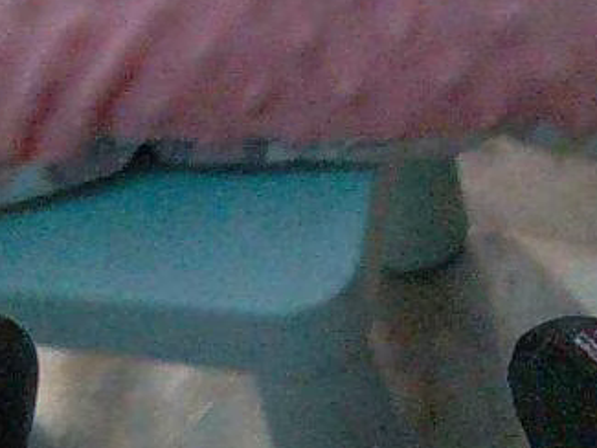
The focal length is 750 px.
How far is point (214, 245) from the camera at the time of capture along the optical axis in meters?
0.246

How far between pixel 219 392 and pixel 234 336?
0.974 feet

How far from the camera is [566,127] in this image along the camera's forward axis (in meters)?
0.223

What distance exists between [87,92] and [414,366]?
0.361 meters

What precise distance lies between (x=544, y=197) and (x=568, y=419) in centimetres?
54.4

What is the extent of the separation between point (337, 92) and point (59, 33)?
84mm

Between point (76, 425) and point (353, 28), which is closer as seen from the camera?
point (353, 28)

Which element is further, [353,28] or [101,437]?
[101,437]

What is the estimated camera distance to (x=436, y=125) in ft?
0.740

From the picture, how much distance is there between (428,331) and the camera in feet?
1.787

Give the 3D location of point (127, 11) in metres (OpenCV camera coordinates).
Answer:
(-0.050, -0.062, 0.219)

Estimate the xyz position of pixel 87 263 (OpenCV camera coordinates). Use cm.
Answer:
(-7.3, 1.4, 25.1)

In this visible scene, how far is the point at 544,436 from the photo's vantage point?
9.6 centimetres

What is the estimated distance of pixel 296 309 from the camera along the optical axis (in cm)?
22.9

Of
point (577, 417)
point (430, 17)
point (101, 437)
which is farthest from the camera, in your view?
point (101, 437)

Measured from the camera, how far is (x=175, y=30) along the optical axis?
218 millimetres

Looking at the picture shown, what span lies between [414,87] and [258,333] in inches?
3.56

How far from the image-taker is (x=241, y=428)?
0.512 metres

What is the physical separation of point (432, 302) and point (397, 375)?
6.8cm

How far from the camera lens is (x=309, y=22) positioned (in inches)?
8.47

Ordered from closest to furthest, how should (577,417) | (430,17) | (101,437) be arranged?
(577,417) < (430,17) < (101,437)

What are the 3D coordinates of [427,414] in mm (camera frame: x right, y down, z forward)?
(86, 128, 502)

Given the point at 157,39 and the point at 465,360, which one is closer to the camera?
the point at 157,39
